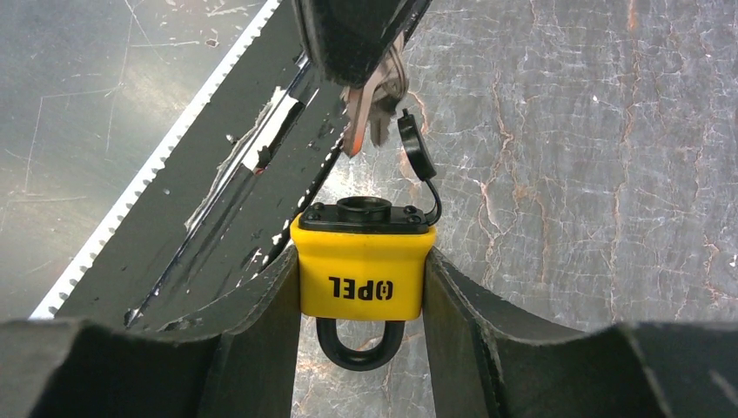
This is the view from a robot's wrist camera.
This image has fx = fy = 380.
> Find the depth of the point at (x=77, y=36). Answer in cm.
32.9 centimetres
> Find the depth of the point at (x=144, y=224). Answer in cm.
27.9 centimetres
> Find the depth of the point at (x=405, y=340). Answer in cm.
25.4 centimetres
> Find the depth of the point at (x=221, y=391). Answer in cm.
6.0 centimetres
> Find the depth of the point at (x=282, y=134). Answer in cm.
30.0 centimetres
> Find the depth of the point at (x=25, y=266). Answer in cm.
27.3 centimetres
